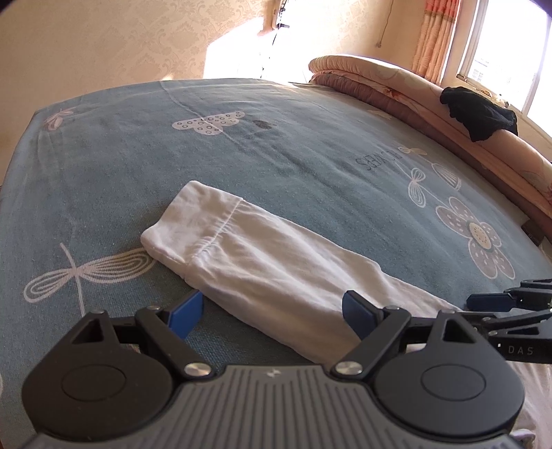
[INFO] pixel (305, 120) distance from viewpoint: 46.3 cm
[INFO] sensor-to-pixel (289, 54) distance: 127.8 cm
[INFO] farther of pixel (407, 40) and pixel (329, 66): Pixel (407, 40)
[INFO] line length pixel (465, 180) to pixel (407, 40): 213.5 cm
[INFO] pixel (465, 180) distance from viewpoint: 48.3 cm
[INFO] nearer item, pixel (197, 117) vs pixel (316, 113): Pixel (197, 117)
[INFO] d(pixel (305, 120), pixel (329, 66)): 63.6 cm
